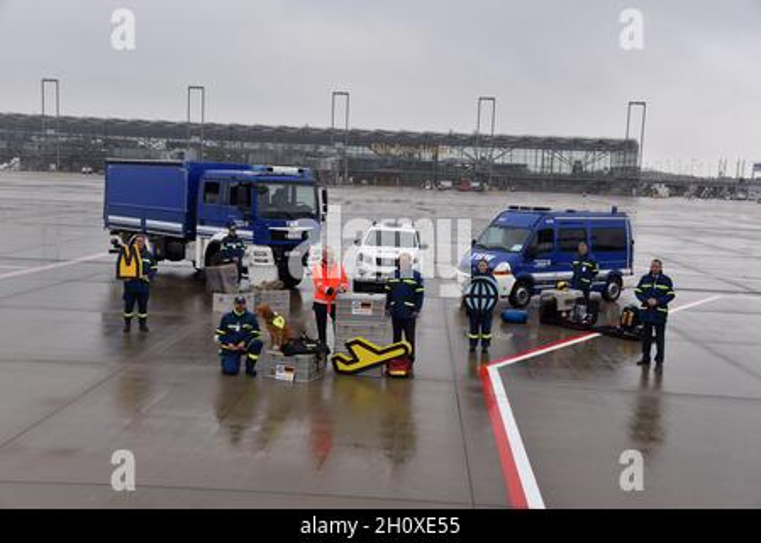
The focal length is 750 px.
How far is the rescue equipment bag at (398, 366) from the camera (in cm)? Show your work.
Edges: (385, 367), (412, 367)
True span ≈ 38.2 cm
Apparent span = 412 - 385 = 27 px
Distance = focal length × true span / apparent span = 750 × 38.2 / 27 = 1061.1 cm
